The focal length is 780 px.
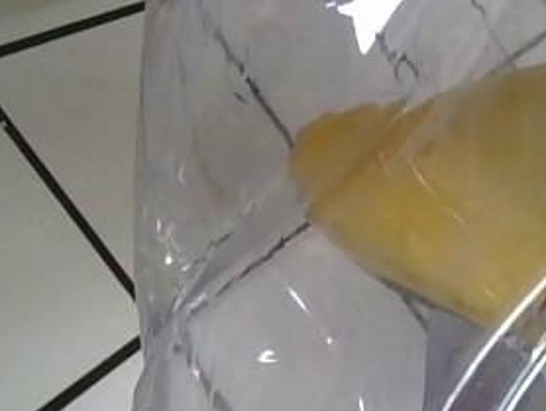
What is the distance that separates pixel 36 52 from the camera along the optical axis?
26.7 centimetres

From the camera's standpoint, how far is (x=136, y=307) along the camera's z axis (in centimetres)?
23.7

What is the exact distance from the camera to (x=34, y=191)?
24.3 centimetres

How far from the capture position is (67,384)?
0.22m

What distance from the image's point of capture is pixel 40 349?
22.3cm

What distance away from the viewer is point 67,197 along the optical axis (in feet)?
0.82

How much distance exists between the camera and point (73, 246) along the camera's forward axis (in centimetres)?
24.2

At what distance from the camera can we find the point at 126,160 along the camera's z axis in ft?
0.88
